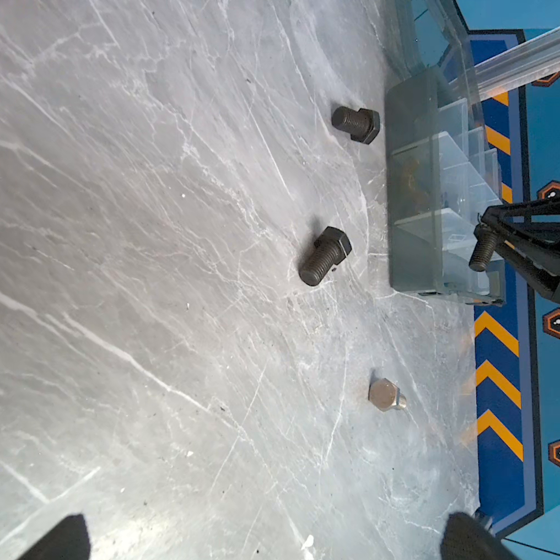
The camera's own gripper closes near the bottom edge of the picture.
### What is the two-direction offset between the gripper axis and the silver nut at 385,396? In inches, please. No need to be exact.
It's 4 in right and 4 in down in the gripper's frame.

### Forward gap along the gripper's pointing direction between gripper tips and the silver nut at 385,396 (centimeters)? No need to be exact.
20 cm.

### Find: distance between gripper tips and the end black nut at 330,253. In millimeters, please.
The end black nut at 330,253 is 195 mm away.

